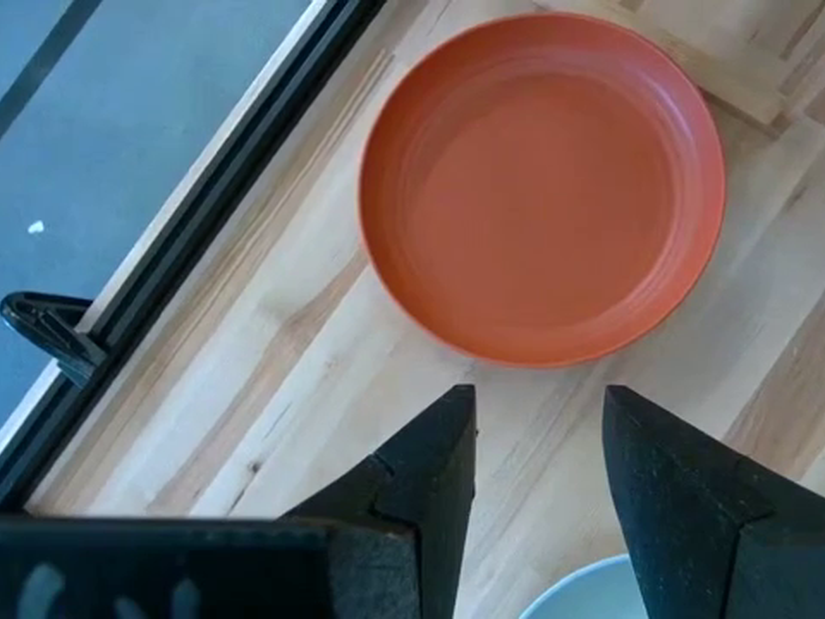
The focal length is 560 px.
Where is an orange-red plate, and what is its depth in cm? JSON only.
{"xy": [543, 179], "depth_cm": 32.4}
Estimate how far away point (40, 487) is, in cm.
35.4
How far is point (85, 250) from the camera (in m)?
1.359
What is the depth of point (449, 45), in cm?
31.5
